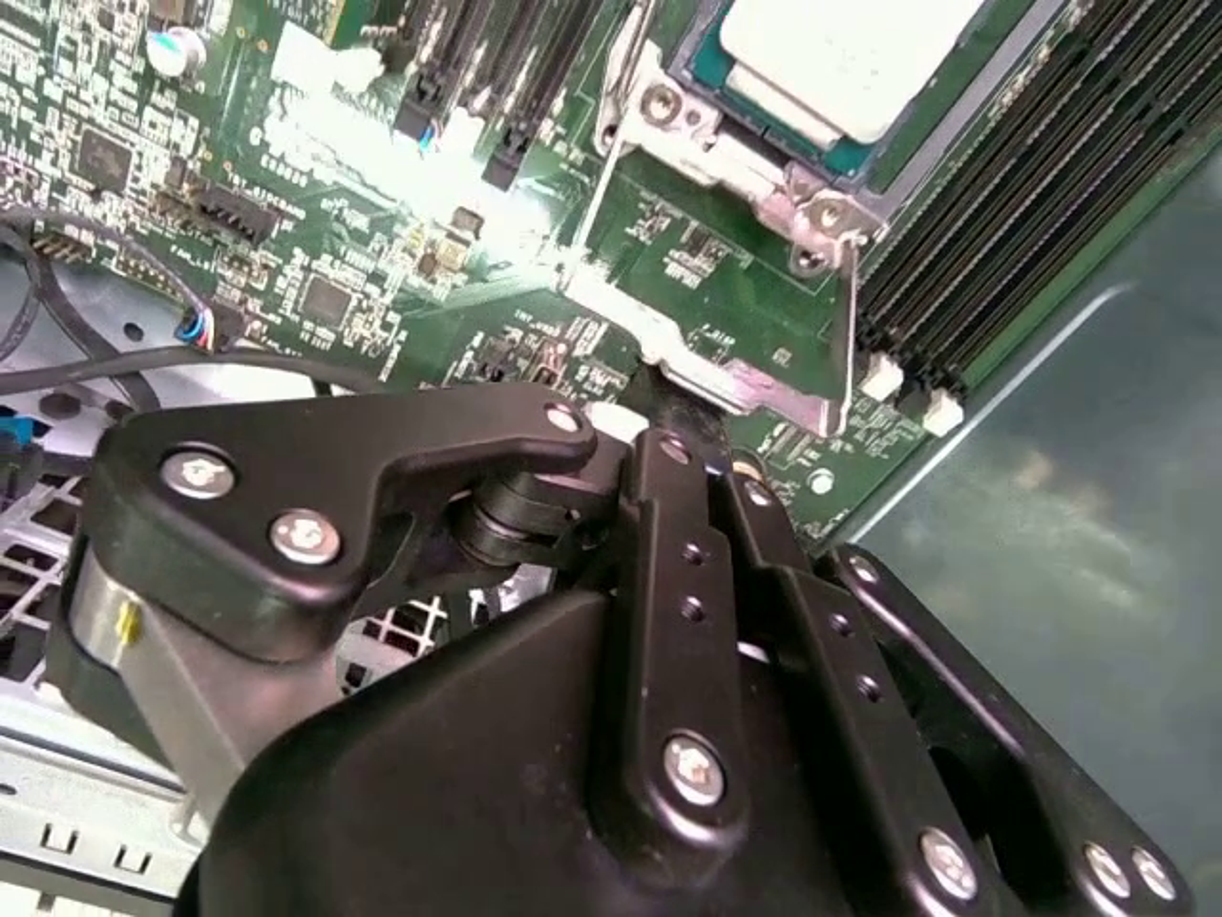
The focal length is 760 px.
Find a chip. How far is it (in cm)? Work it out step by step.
Location: (104, 161)
Edge pixels: (76, 154), (130, 167)
Size in the image = √((130 − 76)² + (167 − 154)²) = 56 px
True size ≈ 1.3 cm
Distance = focal length × true size ÷ size in the image = 760 × 1.3 ÷ 56 = 17.6 cm
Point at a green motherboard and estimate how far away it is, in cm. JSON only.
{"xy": [392, 266], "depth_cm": 19.3}
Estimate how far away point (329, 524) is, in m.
0.074
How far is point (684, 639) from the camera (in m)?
0.078
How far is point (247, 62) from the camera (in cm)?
16.6
